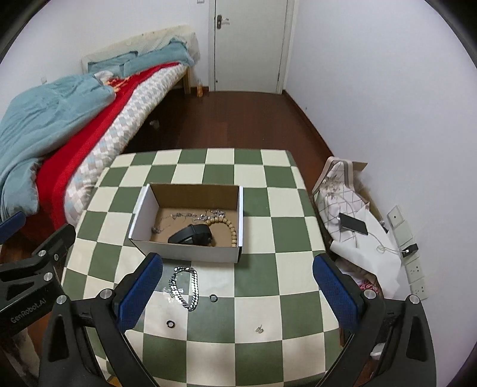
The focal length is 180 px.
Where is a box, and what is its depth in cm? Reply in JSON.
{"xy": [185, 253], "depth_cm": 28.2}
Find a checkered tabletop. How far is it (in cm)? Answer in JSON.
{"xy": [256, 277], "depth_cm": 29.8}
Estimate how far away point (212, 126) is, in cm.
143.7
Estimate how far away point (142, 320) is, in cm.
23.3
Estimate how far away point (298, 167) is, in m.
1.173
